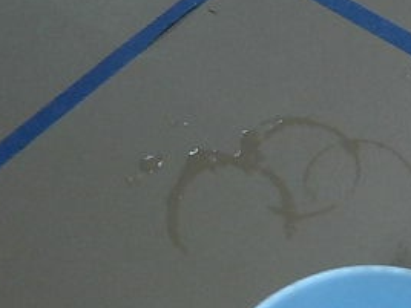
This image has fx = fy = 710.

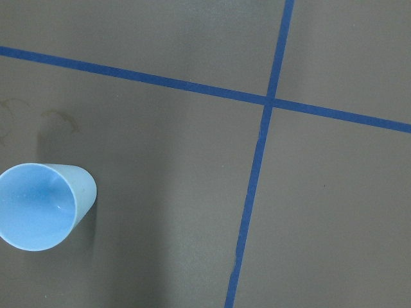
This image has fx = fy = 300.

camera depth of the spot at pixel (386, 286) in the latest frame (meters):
0.357
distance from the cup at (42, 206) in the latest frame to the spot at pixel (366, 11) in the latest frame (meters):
0.426
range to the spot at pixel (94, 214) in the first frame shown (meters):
0.279
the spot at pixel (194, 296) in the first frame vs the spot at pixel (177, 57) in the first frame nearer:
spot at pixel (194, 296) in the first frame
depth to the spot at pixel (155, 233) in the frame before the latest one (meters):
0.269
